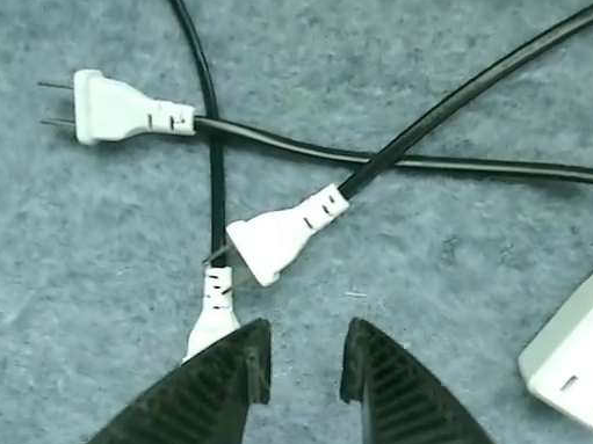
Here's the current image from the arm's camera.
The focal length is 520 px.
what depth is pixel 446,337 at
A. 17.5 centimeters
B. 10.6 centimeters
A
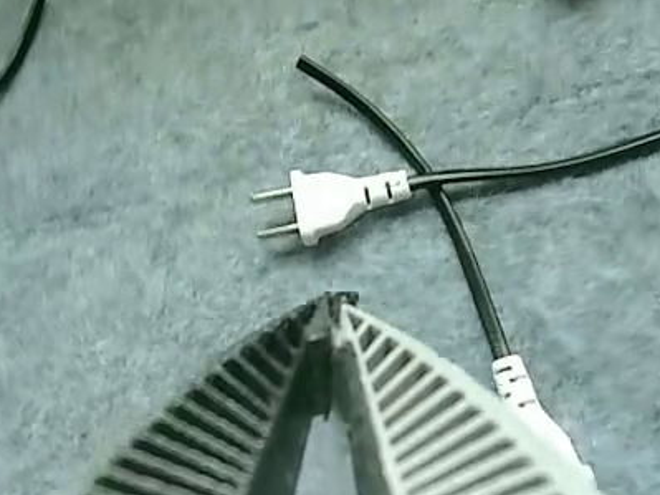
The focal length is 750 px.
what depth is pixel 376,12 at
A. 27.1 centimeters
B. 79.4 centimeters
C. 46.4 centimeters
A
